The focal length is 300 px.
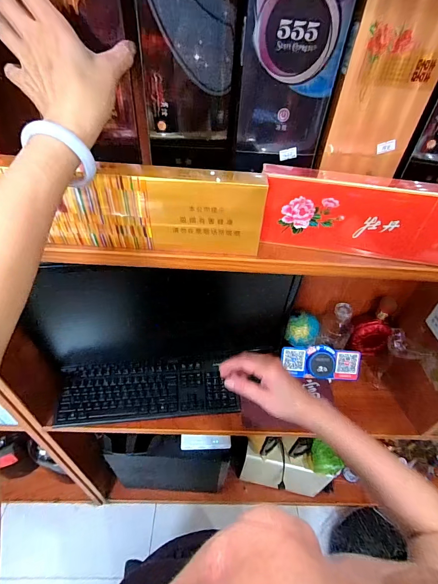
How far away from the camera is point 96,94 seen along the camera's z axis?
278 mm

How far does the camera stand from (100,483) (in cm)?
112.9

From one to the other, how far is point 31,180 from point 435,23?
40.4 centimetres

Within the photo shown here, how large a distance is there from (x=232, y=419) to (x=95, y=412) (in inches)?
13.02

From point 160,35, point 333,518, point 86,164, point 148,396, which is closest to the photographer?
point 86,164

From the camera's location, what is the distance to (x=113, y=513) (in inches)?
44.40

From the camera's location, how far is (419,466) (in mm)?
1132

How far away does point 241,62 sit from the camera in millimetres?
329

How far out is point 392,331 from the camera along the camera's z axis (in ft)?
2.485

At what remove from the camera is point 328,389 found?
0.816 m

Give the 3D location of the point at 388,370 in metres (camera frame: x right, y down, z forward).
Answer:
(0.456, 0.213, 0.799)

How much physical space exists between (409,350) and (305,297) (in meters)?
0.289

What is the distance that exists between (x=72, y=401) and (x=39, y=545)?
2.551 feet

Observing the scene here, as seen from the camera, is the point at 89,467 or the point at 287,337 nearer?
the point at 287,337

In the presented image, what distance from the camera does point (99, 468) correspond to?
113.4 cm

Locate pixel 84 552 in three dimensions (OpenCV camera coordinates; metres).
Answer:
(-0.481, 0.933, 1.060)

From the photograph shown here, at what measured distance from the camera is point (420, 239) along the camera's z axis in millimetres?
378

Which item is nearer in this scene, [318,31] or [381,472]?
[318,31]

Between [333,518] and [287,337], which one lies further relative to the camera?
[333,518]

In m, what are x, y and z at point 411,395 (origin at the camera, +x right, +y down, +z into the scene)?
(0.484, 0.261, 0.741)

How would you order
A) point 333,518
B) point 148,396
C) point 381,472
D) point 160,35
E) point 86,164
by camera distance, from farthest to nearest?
point 333,518, point 148,396, point 381,472, point 160,35, point 86,164

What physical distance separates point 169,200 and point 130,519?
50.07 inches

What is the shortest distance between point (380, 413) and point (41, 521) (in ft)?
4.068
